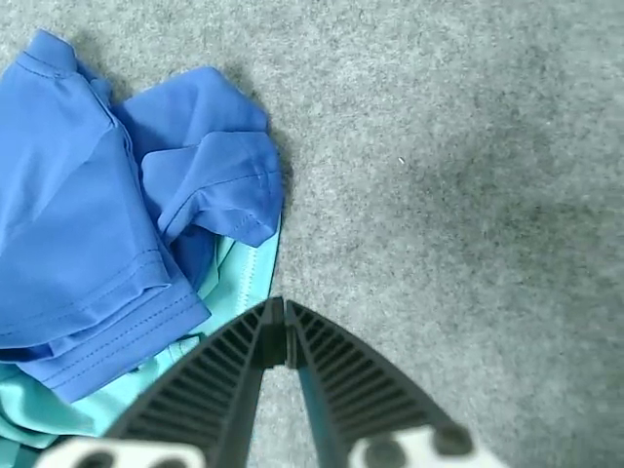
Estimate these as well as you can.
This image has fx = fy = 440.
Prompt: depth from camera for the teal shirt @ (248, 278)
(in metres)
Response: It's roughly 0.174 metres from the lens.

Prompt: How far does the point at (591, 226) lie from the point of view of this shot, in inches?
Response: 6.6 inches.

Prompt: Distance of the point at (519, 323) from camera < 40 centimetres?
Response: yes

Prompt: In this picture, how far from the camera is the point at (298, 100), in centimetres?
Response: The camera is 18.3 centimetres from the point at (298, 100).

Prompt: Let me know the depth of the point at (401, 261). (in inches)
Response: Somewhere near 6.9 inches.

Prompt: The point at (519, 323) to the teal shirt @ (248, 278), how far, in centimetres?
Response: They're about 10.5 centimetres apart.

